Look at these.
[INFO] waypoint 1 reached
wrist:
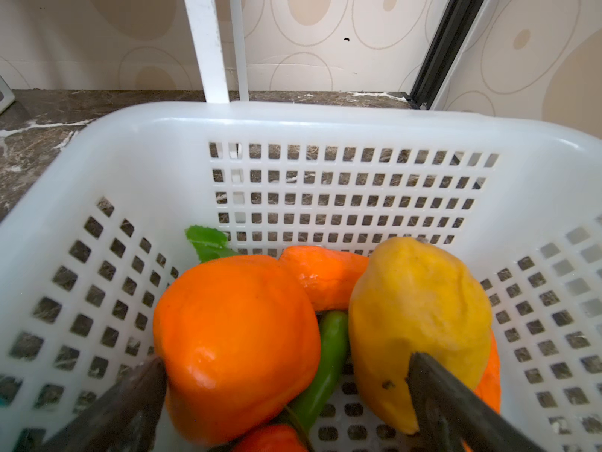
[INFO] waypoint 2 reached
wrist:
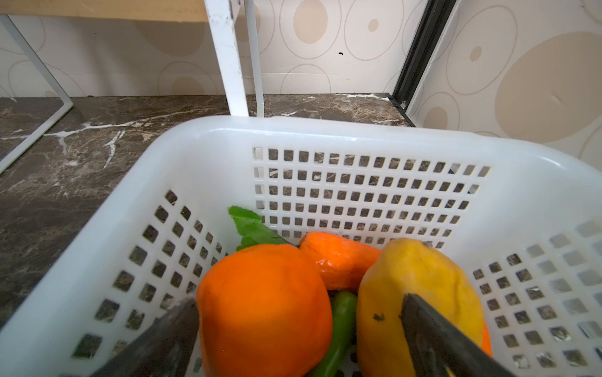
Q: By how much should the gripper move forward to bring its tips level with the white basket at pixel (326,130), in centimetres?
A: 8
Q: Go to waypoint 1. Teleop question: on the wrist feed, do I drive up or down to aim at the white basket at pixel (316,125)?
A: up
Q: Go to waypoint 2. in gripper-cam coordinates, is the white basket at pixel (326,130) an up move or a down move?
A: up
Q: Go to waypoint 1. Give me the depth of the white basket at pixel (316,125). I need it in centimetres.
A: 13
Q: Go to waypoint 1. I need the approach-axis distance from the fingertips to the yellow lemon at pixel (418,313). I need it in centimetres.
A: 1
